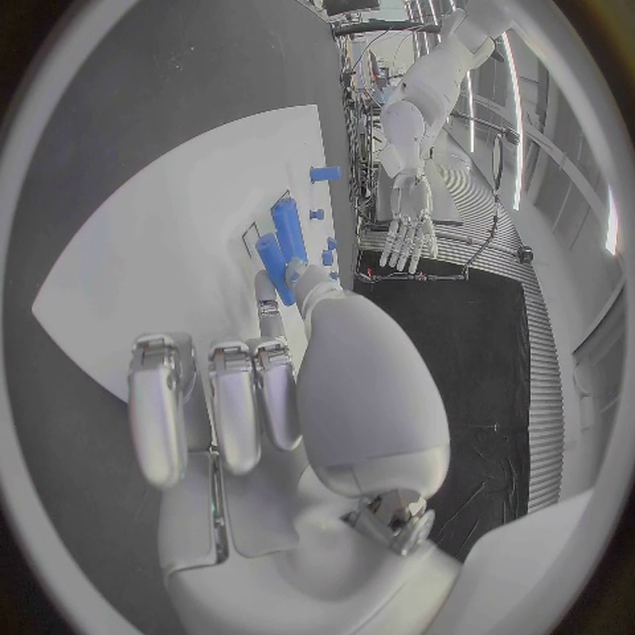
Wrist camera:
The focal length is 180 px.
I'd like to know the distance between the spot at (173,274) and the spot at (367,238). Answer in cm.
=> 104.5
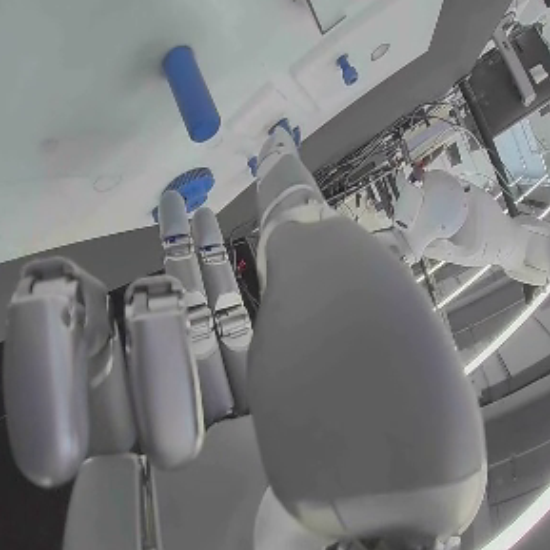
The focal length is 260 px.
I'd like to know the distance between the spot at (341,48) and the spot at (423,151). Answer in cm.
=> 88.7
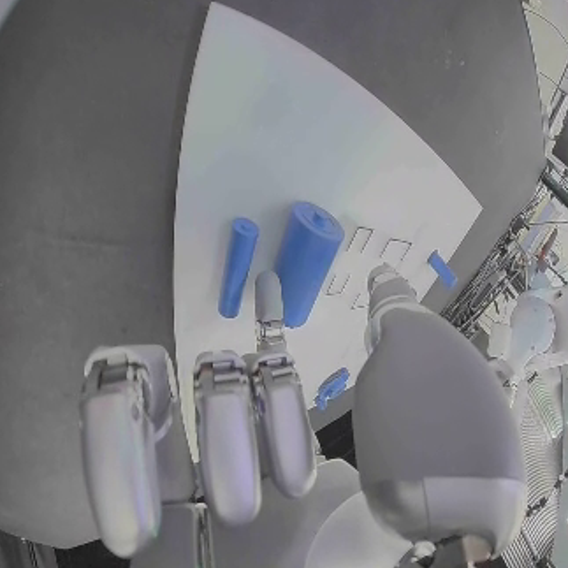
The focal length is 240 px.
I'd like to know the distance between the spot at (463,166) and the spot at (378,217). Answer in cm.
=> 12.6
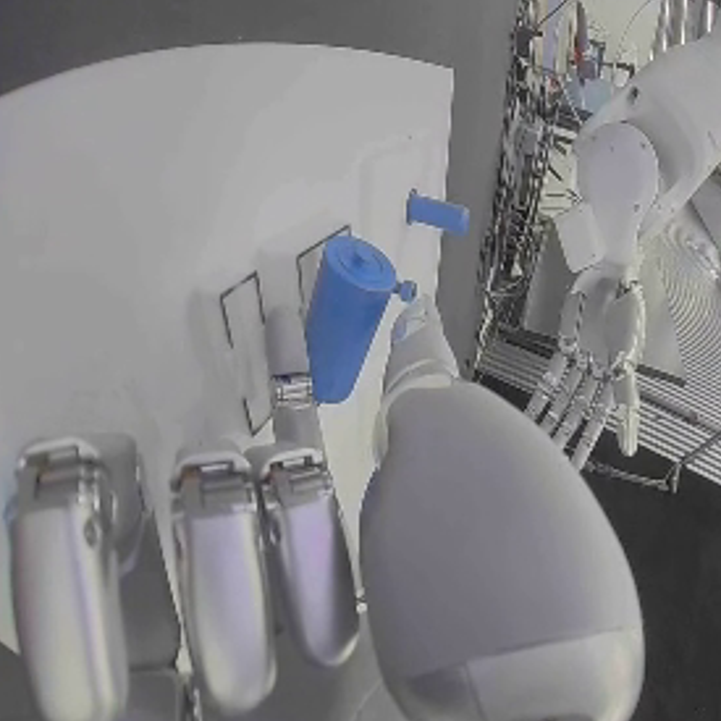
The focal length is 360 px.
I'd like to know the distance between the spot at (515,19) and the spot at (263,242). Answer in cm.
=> 60.4
